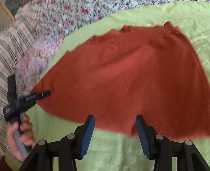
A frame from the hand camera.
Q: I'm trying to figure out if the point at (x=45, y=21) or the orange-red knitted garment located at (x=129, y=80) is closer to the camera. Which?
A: The orange-red knitted garment located at (x=129, y=80).
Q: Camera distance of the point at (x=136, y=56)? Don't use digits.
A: Twenty-two centimetres.
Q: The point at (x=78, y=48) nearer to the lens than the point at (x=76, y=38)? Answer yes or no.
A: Yes.
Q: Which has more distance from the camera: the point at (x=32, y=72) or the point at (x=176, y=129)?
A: The point at (x=32, y=72).
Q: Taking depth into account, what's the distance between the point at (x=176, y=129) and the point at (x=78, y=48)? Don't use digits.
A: Forty centimetres.
